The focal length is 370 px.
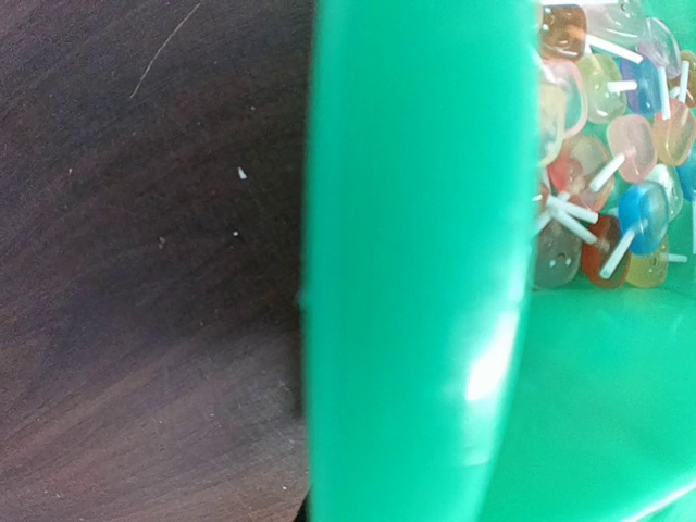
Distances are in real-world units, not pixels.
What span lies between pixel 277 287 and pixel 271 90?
0.239ft

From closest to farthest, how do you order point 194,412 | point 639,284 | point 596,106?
point 596,106
point 639,284
point 194,412

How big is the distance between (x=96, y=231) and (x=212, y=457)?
0.359 feet

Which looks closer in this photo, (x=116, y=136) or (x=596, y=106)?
(x=596, y=106)

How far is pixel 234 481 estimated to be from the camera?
148 millimetres

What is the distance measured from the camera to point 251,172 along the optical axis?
12.4cm

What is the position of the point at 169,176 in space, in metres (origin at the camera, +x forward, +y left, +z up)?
(0.118, 0.068, 0.035)

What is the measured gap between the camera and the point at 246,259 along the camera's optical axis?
0.425 feet

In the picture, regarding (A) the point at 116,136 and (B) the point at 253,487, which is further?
(B) the point at 253,487

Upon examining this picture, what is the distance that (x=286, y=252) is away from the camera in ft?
0.433

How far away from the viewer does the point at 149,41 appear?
0.105m

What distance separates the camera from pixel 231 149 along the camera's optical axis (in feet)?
0.395

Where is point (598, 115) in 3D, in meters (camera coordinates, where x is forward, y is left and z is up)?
(0.089, -0.074, 0.048)

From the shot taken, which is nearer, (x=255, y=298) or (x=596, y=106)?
(x=596, y=106)

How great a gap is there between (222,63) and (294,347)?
0.366 ft

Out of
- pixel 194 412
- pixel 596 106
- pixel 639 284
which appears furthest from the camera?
pixel 194 412

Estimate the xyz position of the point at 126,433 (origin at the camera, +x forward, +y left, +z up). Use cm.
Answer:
(13.3, 10.5, -7.4)

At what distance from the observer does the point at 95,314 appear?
12.1cm

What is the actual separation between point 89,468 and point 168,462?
4.9 cm

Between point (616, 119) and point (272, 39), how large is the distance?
0.122m

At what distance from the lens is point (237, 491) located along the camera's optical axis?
0.149 m

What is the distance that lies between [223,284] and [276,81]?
0.077 metres

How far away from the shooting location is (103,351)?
0.125 m
